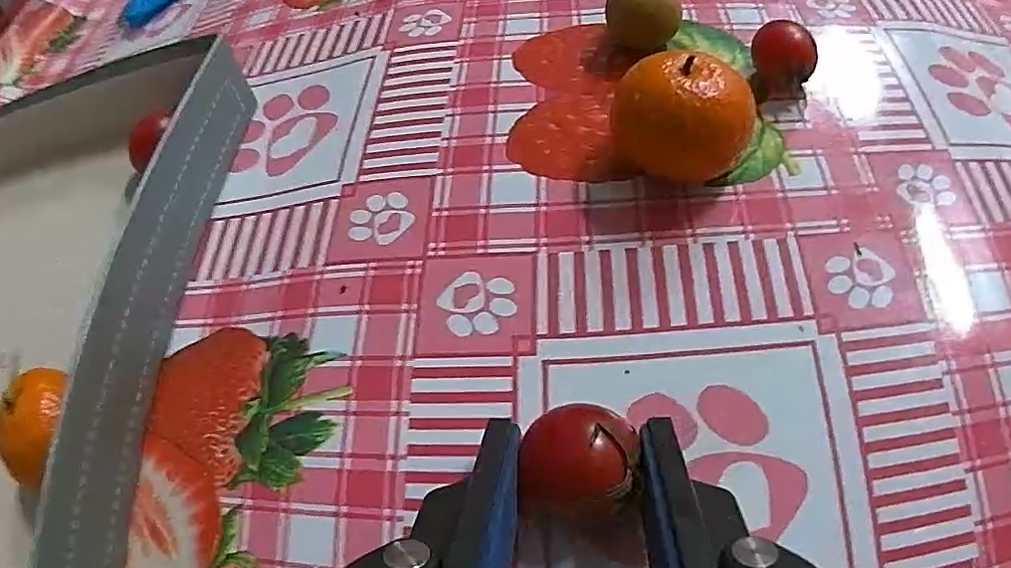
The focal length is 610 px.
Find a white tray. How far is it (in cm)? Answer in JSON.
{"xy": [52, 210], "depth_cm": 18.5}
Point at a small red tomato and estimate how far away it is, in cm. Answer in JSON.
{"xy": [577, 452], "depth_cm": 10.6}
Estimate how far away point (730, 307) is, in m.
0.144
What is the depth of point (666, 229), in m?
0.157
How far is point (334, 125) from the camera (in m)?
0.189
